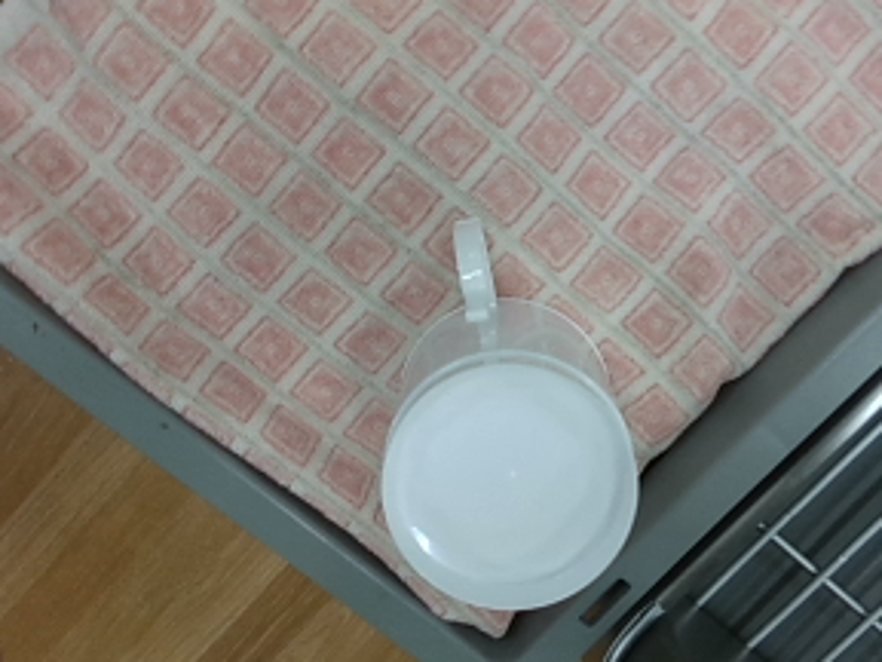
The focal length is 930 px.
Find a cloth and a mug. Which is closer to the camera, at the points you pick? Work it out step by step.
Cloth: pixel (277, 160), depth ~ 29.6 cm
Mug: pixel (509, 476), depth ~ 24.4 cm
Depths: 24.4 < 29.6
Closer to the camera: mug
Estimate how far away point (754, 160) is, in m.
0.30
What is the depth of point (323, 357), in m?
0.31
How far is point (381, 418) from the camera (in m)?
0.32
